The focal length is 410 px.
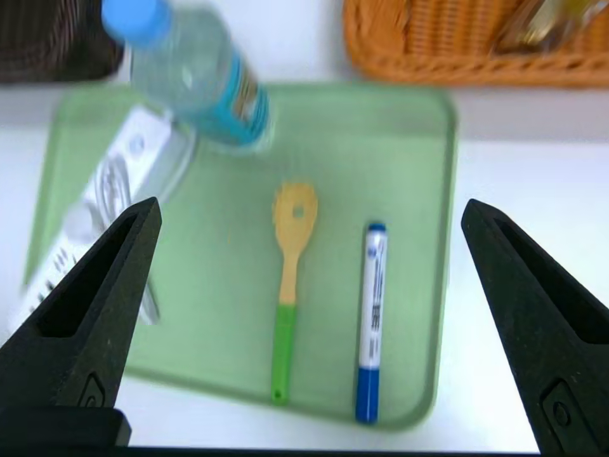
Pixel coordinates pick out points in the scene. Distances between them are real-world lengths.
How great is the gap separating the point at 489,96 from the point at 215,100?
8.49 inches

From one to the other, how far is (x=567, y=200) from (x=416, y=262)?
0.378ft

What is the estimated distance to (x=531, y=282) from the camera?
89 millimetres

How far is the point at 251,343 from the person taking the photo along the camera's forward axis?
339 millimetres

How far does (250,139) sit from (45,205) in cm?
23.3

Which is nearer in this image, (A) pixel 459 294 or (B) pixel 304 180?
(A) pixel 459 294

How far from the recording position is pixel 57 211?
1.290ft

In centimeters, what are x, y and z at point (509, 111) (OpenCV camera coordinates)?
(15.7, -9.0, 32.8)

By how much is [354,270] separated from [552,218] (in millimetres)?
148

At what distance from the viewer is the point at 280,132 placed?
0.360 meters

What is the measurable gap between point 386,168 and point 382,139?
2.4 centimetres

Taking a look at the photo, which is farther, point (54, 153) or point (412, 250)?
point (54, 153)

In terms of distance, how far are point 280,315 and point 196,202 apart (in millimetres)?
127

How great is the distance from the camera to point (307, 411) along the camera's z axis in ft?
1.052

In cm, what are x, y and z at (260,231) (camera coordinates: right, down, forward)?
(-3.8, 0.2, 35.1)

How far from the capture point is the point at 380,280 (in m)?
0.312

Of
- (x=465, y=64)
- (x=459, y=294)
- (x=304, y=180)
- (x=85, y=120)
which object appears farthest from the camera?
(x=85, y=120)

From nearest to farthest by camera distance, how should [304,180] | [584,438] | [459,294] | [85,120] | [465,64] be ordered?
[584,438] < [465,64] < [459,294] < [304,180] < [85,120]

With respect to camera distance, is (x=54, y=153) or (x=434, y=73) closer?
(x=434, y=73)

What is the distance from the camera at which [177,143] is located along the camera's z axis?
14.20 inches

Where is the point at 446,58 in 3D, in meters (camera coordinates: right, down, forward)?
(0.084, -0.101, 0.252)

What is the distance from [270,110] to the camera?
1.192 ft

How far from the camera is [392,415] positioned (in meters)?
0.311
